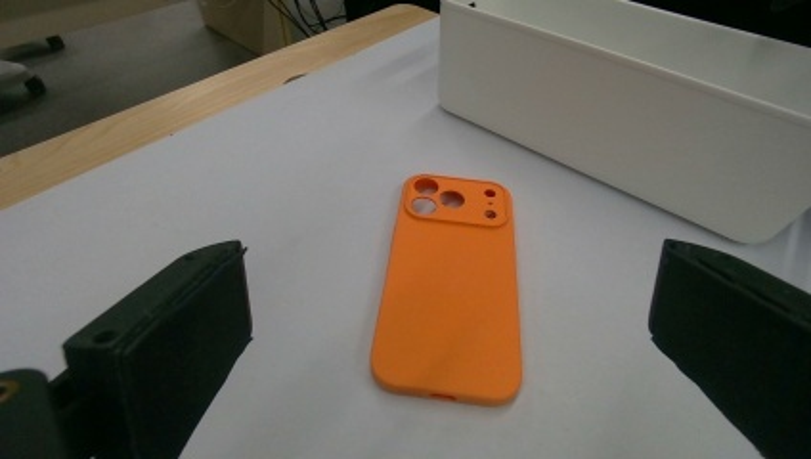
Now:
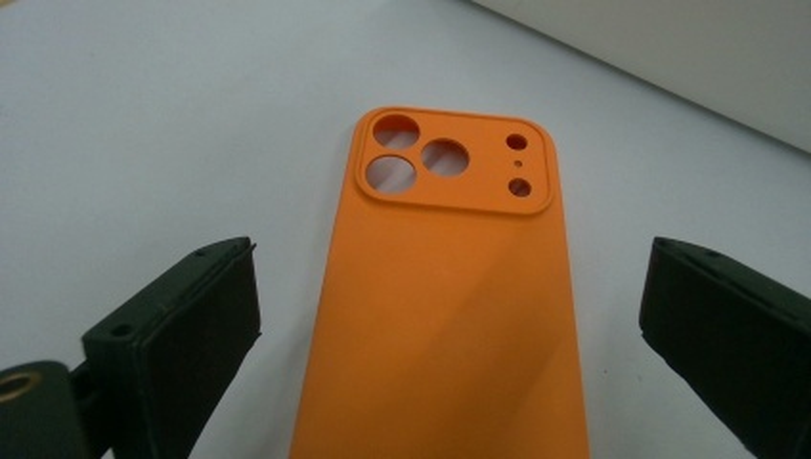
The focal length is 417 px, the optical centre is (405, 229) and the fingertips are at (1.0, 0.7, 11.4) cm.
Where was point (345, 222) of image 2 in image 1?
[400, 228]
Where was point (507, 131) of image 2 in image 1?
[485, 187]
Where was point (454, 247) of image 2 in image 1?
[456, 240]
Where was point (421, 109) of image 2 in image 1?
[439, 176]
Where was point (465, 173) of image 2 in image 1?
[462, 206]
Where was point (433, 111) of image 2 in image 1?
[445, 177]
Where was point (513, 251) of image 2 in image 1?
[487, 244]
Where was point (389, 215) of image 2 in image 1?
[423, 225]
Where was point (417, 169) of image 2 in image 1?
[438, 204]
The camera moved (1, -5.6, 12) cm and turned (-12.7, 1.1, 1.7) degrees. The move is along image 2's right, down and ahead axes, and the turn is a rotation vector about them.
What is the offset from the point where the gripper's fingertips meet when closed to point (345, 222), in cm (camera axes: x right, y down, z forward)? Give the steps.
In image 1: (400, 228)
Lens distortion: small
With the camera's turn undone = (400, 228) rotated by (12.7, -1.1, -1.7) degrees = (390, 134)
Disparity in y = 134 − 222 = -88 px
Pixels from centre = 134 − 229 = -95 px
Depth = (focal length × move down − pixels from centre × move ahead) / disparity = (417 × (-5.6) − (-95) × 12) / (-88) = (-2335.2 − (-1140)) / (-88) = -1195.2 / (-88) = 13.6 cm
Right of the camera = (x − centre x) × depth / focal length = (345 − 405) × 13.6 / 417 = -2.0 cm
Down from the camera = (y − centre y) × depth / focal length = (222 − 229) × 13.6 / 417 = -0.2 cm
From the fingertips = (right, down, depth) − fingertips = (-2.0, -0.2, 13.6) − (1.0, 0.7, 11.4) = (-3.0, -0.9, 2.2) cm
Between the fingers? no
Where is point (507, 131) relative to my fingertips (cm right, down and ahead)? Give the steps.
In image 1: (485, 187)
Lens distortion: small
With the camera's turn undone = (485, 187) rotated by (12.7, -1.1, -1.7) degrees = (478, 88)
Disparity in y = 88 − 131 = -43 px
Pixels from centre = 88 − 229 = -141 px
Depth = (focal length × move down − pixels from centre × move ahead) / disparity = (417 × (-5.6) − (-141) × 12) / (-43) = (-2335.2 − (-1692)) / (-43) = -643.2 / (-43) = 15.0 cm
Right of the camera = (x − centre x) × depth / focal length = (507 − 405) × 15.0 / 417 = 3.7 cm
Down from the camera = (y − centre y) × depth / focal length = (131 − 229) × 15.0 / 417 = -3.5 cm
From the fingertips = (right, down, depth) − fingertips = (3.7, -3.5, 15.0) − (1.0, 0.7, 11.4) = (2.7, -4.2, 3.6) cm
Between the fingers? no
